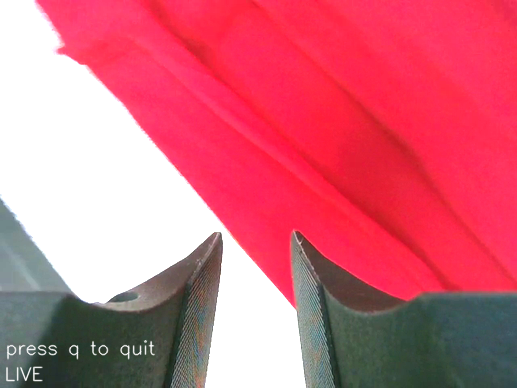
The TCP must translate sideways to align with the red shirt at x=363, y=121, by 74 mm to the right.
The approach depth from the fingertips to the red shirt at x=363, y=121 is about 102 mm.
